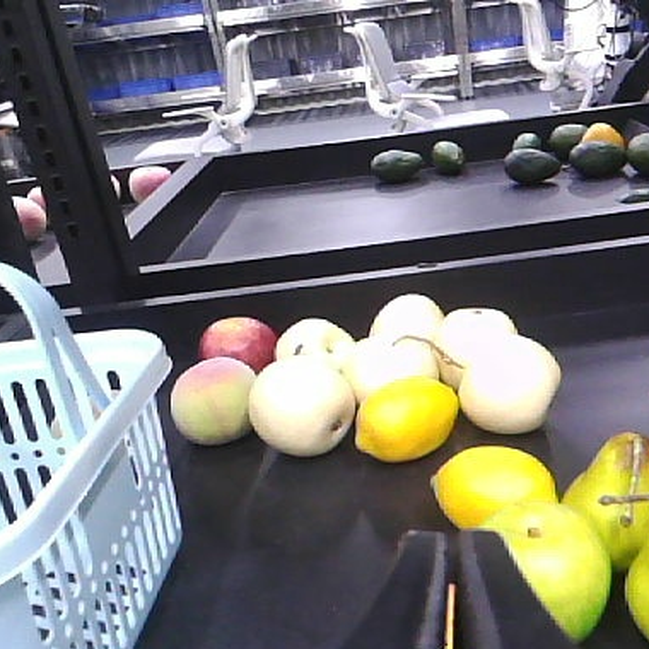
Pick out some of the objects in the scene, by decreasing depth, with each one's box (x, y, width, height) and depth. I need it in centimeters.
green avocado: [430, 140, 36, 36], 158.5 cm
green avocado: [371, 149, 53, 35], 156.5 cm
green avocado: [548, 123, 40, 38], 155.6 cm
green avocado: [504, 149, 58, 35], 143.6 cm
green avocado: [569, 140, 56, 38], 143.6 cm
red apple: [198, 316, 80, 56], 80.5 cm
yellow lemon: [355, 376, 104, 87], 65.6 cm
yellow lemon: [430, 446, 128, 83], 54.4 cm
green apple: [480, 500, 131, 142], 44.5 cm

